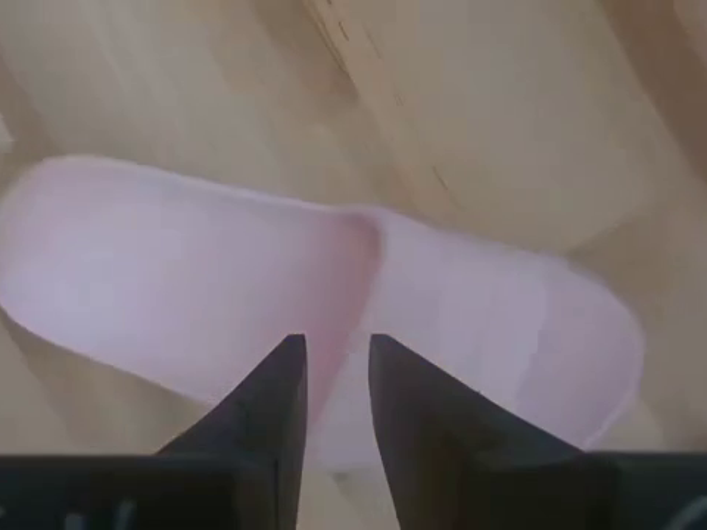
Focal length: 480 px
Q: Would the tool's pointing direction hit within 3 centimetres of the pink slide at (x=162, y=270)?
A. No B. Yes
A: A
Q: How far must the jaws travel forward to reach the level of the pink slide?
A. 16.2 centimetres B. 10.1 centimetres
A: B
